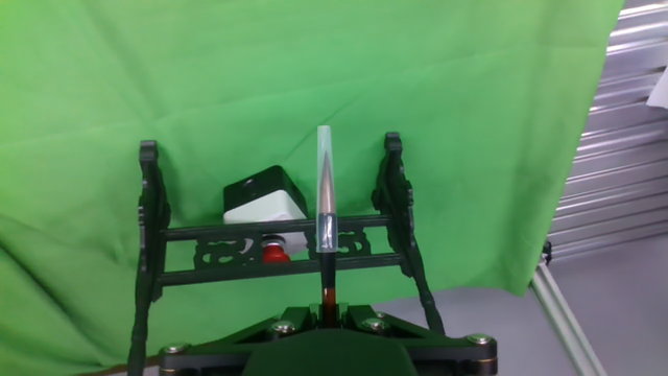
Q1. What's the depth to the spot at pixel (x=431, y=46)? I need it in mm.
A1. Looks like 432 mm.

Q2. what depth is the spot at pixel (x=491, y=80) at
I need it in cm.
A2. Approximately 47.4 cm.

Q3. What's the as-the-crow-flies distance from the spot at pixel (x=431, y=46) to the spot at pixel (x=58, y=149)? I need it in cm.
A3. They're about 35.6 cm apart.

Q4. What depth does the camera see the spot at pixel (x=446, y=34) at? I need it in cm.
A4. Estimated at 42.6 cm.

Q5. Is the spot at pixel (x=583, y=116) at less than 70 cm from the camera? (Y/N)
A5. Y

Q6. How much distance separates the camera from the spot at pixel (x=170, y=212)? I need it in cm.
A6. It's 52.2 cm away.

